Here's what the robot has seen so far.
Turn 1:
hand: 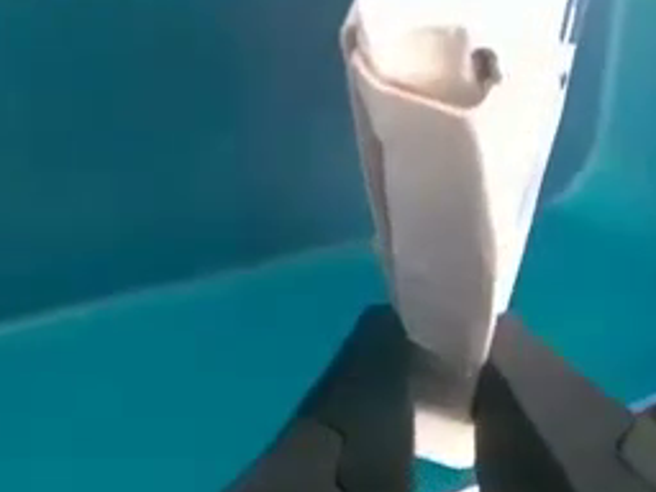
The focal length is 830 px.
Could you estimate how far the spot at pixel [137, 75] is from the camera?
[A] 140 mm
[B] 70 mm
A
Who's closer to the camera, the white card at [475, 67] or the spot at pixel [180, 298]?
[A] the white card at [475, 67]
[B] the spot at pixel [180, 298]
A
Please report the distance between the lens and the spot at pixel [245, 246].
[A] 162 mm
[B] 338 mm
A
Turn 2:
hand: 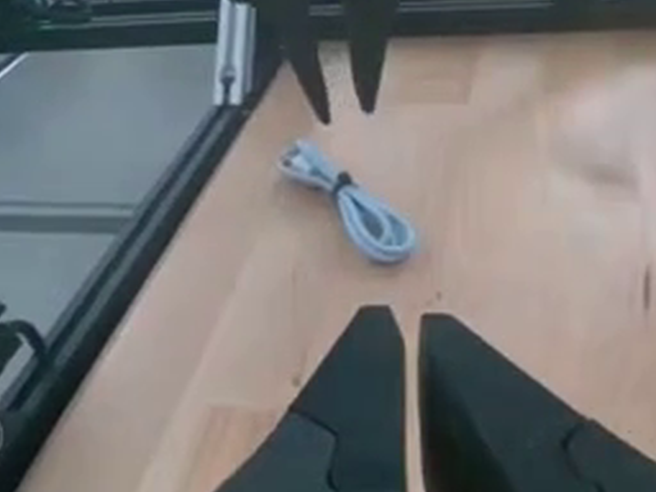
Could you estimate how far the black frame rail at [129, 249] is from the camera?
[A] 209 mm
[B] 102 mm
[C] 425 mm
C
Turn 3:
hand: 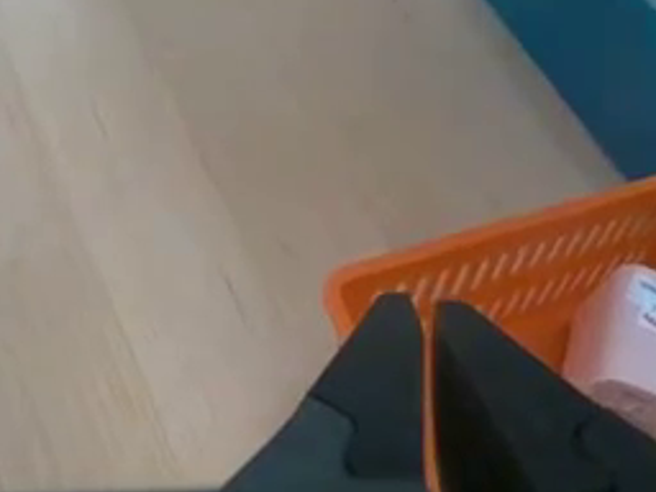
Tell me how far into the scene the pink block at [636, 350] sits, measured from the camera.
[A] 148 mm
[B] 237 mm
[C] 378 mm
B
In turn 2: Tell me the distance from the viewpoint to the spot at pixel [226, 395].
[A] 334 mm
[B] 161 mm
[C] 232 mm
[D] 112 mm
A
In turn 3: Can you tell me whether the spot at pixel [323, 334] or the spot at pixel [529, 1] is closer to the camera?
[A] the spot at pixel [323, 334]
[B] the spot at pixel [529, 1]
A
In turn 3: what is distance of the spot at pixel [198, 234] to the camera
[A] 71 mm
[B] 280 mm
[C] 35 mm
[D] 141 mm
B
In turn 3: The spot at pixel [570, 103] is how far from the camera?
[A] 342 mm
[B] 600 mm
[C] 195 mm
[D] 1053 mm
A
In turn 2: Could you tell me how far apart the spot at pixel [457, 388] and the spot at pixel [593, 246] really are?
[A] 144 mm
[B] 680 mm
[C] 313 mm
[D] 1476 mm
C
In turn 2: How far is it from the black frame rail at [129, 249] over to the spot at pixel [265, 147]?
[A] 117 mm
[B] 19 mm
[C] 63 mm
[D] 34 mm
A
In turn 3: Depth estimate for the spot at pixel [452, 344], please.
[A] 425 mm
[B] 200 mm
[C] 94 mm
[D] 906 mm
C
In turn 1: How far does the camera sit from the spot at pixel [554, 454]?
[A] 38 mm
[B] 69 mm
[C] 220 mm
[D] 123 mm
B
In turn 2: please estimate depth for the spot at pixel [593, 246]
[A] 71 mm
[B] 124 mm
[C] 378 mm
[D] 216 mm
C
